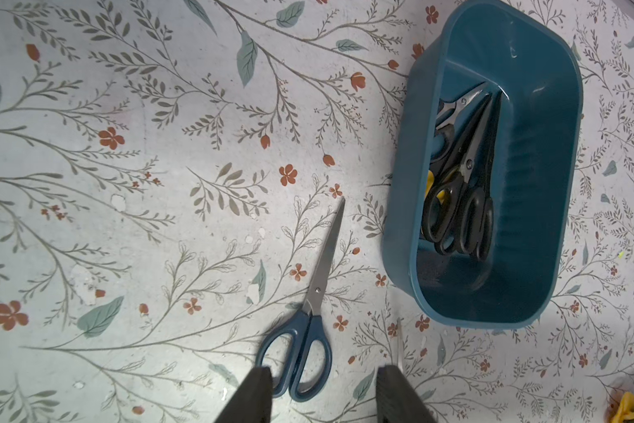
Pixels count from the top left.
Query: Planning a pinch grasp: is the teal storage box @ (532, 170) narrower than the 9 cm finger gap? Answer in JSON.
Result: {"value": false}
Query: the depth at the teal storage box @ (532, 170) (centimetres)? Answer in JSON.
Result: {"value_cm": 28}
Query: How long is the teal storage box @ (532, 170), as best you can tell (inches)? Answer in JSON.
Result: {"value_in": 9}
